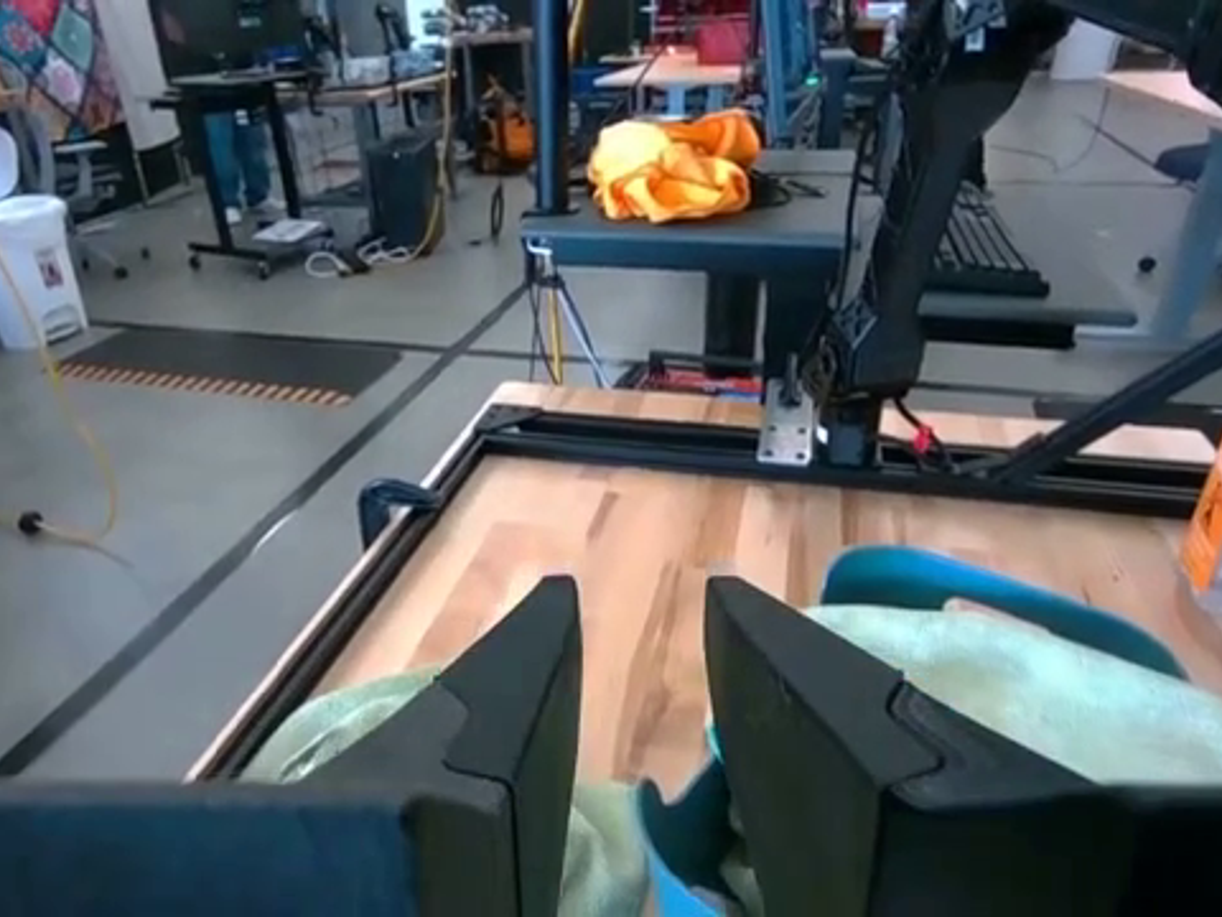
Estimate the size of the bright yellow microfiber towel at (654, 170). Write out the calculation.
Actual size: about 24.1 cm
Edges: (592, 178), (753, 159)
Size in pixels = sqrt((753 - 592)^2 + (178 - 159)^2) = 162 px
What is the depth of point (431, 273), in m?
4.519
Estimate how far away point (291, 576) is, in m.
2.214
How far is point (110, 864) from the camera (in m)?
0.036
